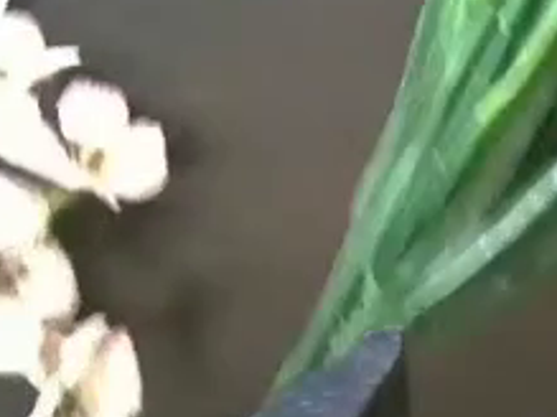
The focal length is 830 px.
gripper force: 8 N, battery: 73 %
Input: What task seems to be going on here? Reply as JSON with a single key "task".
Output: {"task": "gripping or handling a bunch of flower stems"}
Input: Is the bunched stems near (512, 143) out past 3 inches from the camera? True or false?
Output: true
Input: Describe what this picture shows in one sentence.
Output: A blurry close-up of a bundle of green stems with a dark gripper tip against it, and pale white flowers on the left over a brown-grey background.
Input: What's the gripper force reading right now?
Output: 8 N
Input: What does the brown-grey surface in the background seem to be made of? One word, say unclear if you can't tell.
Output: Unclear
